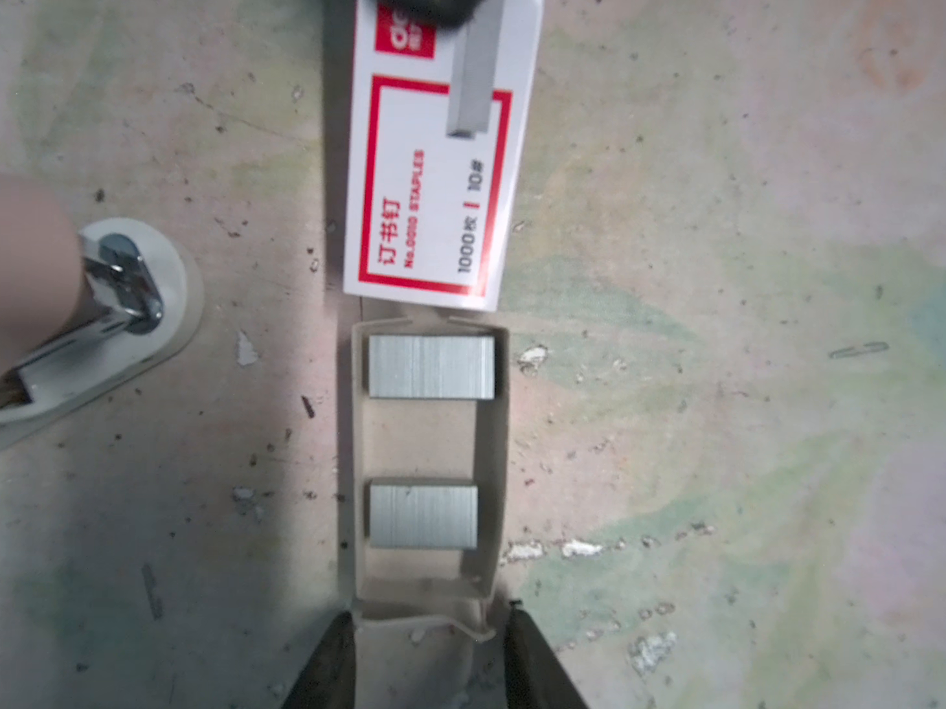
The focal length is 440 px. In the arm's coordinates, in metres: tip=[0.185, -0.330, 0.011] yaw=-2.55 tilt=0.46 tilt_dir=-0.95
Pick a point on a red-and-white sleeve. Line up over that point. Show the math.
Red-and-white sleeve: at (431, 212)
Spot straight below the gripper: (426, 627)
Offset right in the picture ~ 0.002 m
Offset up in the picture ~ 0.080 m
Picture right, in the arm's axes = (cos(yaw), sin(yaw)) = (cos(-2.55), sin(-2.55)) = (-0.830, -0.558)
Picture up, in the arm's axes = (-sin(yaw), cos(yaw)) = (0.558, -0.830)
Move = offset right * picture right + offset up * picture up = 0.002 * (-0.830, -0.558) + 0.080 * (0.558, -0.830) = (0.043, -0.068) m
Goal = tip + move = (0.185, -0.330) + (0.043, -0.068) = (0.228, -0.398) m
Distance to move = sqrt(0.043**2 + (-0.068)**2) = 0.080 m
Lined up before the move (within 0.02 m)? 0.080 >= 0.02, so no
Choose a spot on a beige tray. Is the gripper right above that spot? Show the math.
Beige tray: at (425, 439)
Spot straight below the gripper: (426, 627)
Offset right in the picture ~ 0.000 m
Offset up in the picture ~ 0.039 m
Picture right, in the arm's axes = (cos(yaw), sin(yaw)) = (cos(-2.55), sin(-2.55)) = (-0.830, -0.558)
Picture up, in the arm's axes = (-sin(yaw), cos(yaw)) = (0.558, -0.830)
Move = offset right * picture right + offset up * picture up = 0.000 * (-0.830, -0.558) + 0.039 * (0.558, -0.830) = (0.022, -0.032) m
Goal = tip + move = (0.185, -0.330) + (0.022, -0.032) = (0.207, -0.362) m
Distance to move = sqrt(0.022**2 + (-0.032)**2) = 0.039 m
Lined up (within 0.02 m)? 0.039 >= 0.02, so no
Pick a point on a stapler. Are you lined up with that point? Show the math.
Stapler: at (46, 387)
Spot straight below the gripper: (426, 627)
Offset right in the picture ~ -0.077 m
Offset up in the picture ~ 0.050 m
Picture right, in the arm's axes = (cos(yaw), sin(yaw)) = (cos(-2.55), sin(-2.55)) = (-0.830, -0.558)
Picture up, in the arm's axes = (-sin(yaw), cos(yaw)) = (0.558, -0.830)
Move = offset right * picture right + offset up * picture up = -0.077 * (-0.830, -0.558) + 0.050 * (0.558, -0.830) = (0.092, 0.001) m
Goal = tip + move = (0.185, -0.330) + (0.092, 0.001) = (0.277, -0.329) m
Distance to move = sqrt(0.092**2 + 0.001**2) = 0.092 m
Lined up (within 0.02 m)? 0.092 >= 0.02, so no
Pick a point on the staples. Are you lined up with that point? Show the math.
Staples: at (431, 368)
Spot straight below the gripper: (426, 627)
Offset right in the picture ~ 0.002 m
Offset up in the picture ~ 0.053 m
Picture right, in the arm's axes = (cos(yaw), sin(yaw)) = (cos(-2.55), sin(-2.55)) = (-0.830, -0.558)
Picture up, in the arm's axes = (-sin(yaw), cos(yaw)) = (0.558, -0.830)
Move = offset right * picture right + offset up * picture up = 0.002 * (-0.830, -0.558) + 0.053 * (0.558, -0.830) = (0.028, -0.045) m
Goal = tip + move = (0.185, -0.330) + (0.028, -0.045) = (0.213, -0.375) m
Distance to move = sqrt(0.028**2 + (-0.045)**2) = 0.053 m
Lined up (within 0.02 m)? 0.053 >= 0.02, so no
